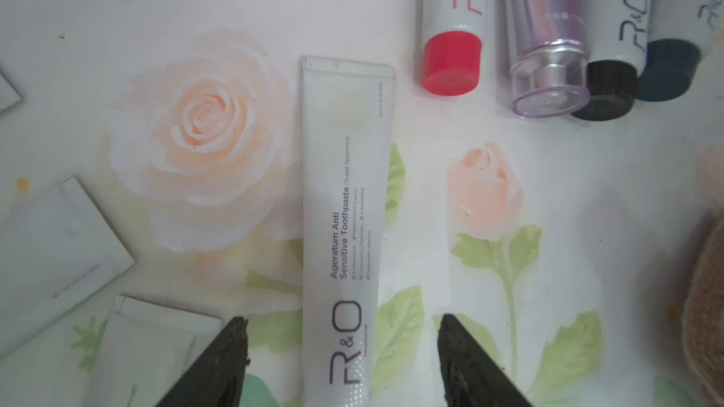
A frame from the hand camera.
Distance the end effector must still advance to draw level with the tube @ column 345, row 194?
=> 53 mm
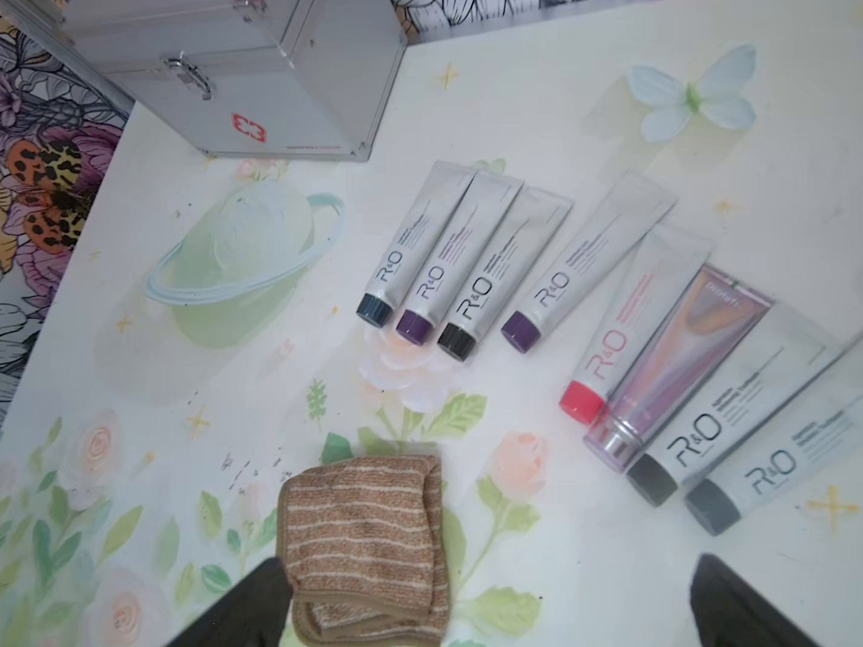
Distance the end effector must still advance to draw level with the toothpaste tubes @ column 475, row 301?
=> 254 mm
